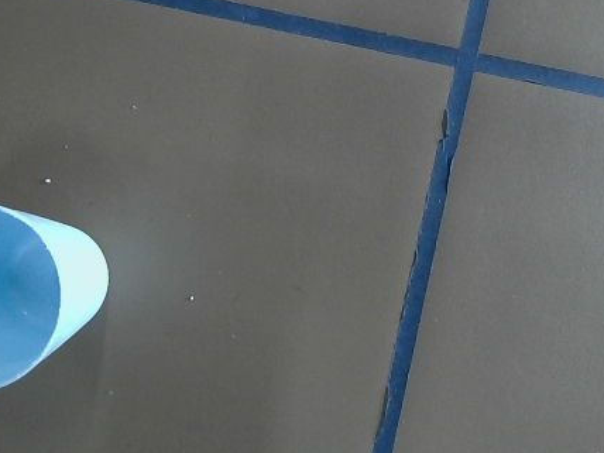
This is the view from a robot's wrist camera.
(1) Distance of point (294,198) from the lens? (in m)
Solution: 0.345m
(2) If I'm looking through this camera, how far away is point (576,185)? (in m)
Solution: 0.336m
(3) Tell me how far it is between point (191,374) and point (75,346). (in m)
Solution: 0.063m
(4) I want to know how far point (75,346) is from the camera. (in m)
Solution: 0.354m
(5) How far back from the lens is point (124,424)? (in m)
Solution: 0.353m
